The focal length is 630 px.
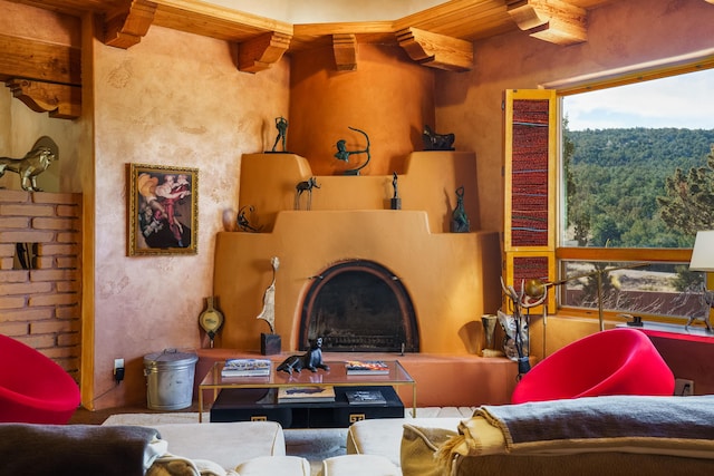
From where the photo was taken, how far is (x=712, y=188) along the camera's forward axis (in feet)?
14.4

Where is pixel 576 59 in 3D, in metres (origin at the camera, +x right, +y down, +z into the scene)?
(1.76, -1.44, 5.07)

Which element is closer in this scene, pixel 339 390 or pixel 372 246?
pixel 339 390

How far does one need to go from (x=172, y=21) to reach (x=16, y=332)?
2747mm

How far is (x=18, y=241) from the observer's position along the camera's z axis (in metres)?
4.75

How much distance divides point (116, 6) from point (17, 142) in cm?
247

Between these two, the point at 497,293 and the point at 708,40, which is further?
the point at 497,293

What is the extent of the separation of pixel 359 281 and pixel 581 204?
1.97 m

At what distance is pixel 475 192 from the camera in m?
5.71

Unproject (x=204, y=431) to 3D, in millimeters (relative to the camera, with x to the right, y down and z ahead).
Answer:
(-637, 812, 2633)

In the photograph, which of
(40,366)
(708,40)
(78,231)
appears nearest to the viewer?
(40,366)

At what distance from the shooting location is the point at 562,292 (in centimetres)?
525

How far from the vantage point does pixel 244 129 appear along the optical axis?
18.9ft

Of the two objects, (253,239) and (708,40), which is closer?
(708,40)

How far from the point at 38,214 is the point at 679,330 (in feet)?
15.5

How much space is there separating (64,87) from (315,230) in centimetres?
235

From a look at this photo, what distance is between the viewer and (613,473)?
121cm

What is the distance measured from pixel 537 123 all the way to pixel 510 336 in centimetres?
175

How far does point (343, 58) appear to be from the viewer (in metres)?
5.73

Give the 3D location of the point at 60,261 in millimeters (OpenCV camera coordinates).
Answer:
(-2345, 185, 4984)

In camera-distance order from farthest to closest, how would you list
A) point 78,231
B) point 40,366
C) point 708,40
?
1. point 78,231
2. point 708,40
3. point 40,366

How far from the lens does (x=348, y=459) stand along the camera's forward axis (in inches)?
78.7

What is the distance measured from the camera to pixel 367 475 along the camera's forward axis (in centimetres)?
186
